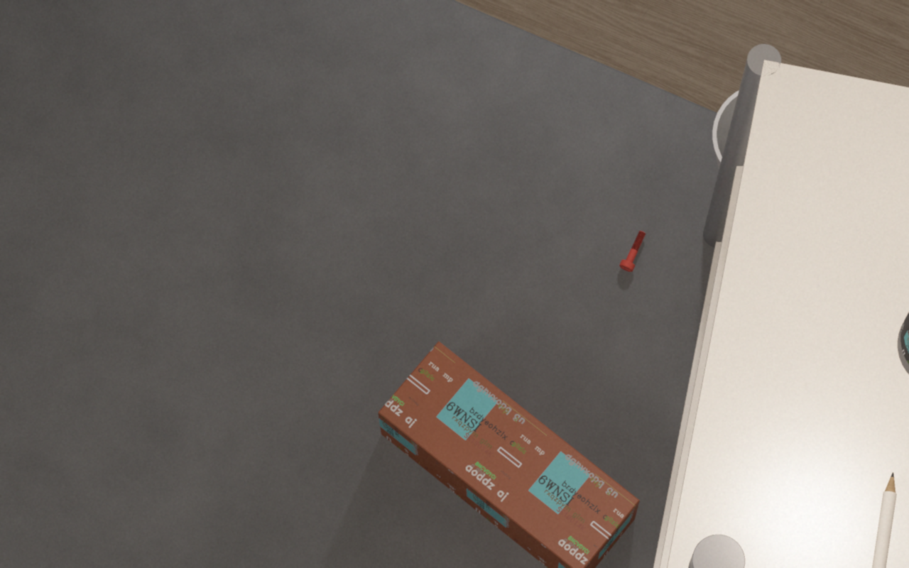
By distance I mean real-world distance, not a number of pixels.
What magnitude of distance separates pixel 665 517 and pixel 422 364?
21.5 centimetres

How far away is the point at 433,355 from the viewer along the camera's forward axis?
212.9 centimetres

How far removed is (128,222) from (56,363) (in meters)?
0.123

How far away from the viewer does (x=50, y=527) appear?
2.169 m

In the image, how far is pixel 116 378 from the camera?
7.220 ft

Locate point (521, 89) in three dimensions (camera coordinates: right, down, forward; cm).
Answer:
(5.2, -15.2, 226.2)

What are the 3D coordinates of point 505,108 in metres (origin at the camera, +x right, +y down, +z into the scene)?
(0.040, -0.137, 2.258)

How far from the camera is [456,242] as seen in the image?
7.309 feet

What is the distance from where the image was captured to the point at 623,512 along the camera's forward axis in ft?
6.874

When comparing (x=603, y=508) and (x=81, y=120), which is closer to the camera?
(x=603, y=508)

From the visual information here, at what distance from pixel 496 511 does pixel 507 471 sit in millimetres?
31

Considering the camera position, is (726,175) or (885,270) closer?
(885,270)

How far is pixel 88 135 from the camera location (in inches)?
88.75

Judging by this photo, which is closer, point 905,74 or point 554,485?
point 554,485

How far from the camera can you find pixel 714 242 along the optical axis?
2213mm

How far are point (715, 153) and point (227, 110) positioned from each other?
386 mm

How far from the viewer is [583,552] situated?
2.087 m
